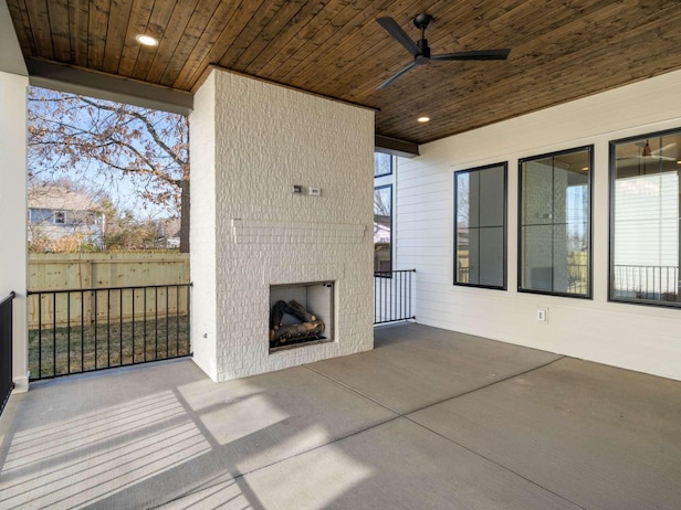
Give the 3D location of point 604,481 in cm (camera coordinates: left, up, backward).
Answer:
(-145, -125, -208)

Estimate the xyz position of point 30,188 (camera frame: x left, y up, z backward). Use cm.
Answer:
(544, 117, -643)

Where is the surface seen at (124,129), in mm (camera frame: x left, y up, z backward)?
(4183, 2429, -7114)

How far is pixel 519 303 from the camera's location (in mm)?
4953

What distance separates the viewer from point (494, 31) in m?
3.00

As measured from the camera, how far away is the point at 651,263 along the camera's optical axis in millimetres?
3896

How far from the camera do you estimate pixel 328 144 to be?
14.1 ft

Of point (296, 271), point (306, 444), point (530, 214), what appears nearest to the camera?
point (306, 444)

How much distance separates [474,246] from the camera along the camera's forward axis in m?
5.49

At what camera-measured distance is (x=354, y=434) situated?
101 inches

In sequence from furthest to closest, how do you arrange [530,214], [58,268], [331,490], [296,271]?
[58,268] > [530,214] > [296,271] > [331,490]

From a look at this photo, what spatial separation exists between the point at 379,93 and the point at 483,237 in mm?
2559

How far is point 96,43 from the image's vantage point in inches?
121

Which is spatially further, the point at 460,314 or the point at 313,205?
the point at 460,314

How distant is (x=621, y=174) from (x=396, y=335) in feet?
10.9

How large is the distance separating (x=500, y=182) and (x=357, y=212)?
85.0 inches

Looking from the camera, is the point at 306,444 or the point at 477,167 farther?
the point at 477,167

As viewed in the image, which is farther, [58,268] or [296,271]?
[58,268]

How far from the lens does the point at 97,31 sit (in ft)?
9.52

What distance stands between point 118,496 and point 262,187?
277cm

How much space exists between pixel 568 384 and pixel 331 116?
3710 mm

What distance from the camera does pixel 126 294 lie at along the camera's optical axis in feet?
20.6

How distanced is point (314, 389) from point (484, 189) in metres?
3.74
